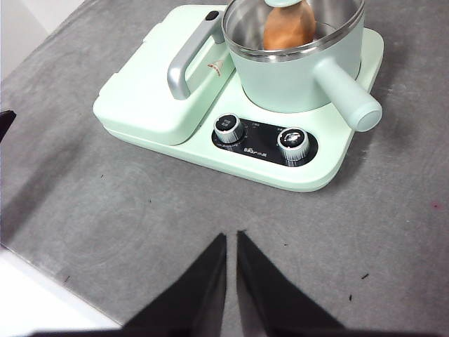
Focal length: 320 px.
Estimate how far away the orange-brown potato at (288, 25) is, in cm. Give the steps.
Real span: about 5.8 cm
Edge pixels: (264, 32), (314, 19)
Span in pixels = sqrt((314 - 264)^2 + (32 - 19)^2) = 52 px
Depth = focal length * real span / span in pixels = 320 * 5.8 / 52 = 35.7 cm
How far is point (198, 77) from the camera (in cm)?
41.6
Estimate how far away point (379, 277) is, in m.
0.313
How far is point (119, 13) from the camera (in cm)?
79.8
